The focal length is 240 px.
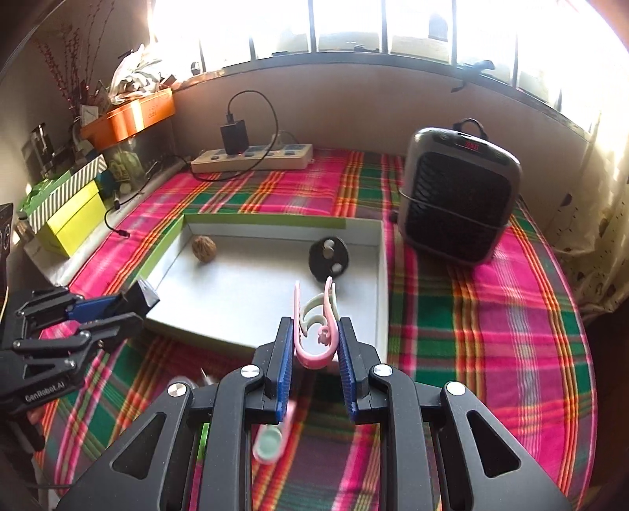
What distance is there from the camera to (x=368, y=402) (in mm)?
69

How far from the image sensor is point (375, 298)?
0.213 m

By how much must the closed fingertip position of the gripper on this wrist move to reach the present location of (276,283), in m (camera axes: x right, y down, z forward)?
(-0.036, -0.017, 0.104)

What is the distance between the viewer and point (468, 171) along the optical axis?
6.56 inches

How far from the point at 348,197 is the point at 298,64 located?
0.319 meters

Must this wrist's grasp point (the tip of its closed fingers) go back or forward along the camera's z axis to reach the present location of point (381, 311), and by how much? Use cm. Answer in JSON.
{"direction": "forward", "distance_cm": 5.7}

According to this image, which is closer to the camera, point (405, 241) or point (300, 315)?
point (300, 315)

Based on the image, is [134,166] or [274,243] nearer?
[274,243]

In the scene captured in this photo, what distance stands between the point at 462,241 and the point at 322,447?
0.713 feet

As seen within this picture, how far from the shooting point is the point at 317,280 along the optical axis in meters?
0.232

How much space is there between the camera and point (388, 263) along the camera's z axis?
0.245 m

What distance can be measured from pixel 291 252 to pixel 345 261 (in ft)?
0.219

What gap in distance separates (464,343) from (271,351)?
0.174 m

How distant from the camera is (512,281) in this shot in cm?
21.2

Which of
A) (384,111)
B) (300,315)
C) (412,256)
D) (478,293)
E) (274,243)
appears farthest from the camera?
(384,111)

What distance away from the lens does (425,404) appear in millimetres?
63

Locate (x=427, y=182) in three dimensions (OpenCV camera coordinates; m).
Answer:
(0.106, -0.075, 0.196)

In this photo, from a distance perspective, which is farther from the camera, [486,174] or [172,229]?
[172,229]

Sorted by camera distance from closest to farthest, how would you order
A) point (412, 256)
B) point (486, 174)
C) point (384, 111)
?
1. point (486, 174)
2. point (412, 256)
3. point (384, 111)

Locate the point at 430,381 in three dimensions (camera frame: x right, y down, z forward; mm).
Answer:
(92, 92, 157)

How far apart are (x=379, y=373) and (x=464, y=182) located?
18.4 cm

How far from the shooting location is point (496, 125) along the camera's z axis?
1.064ft

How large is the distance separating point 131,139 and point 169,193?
0.188 meters

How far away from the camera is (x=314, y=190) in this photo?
0.356 m

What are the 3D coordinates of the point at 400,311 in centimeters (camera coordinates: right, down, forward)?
(7.9, 4.3, 20.4)

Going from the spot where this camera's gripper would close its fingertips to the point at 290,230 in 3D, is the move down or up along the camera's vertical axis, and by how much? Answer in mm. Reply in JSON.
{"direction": "up", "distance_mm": 73}

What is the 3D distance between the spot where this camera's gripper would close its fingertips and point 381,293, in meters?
0.088
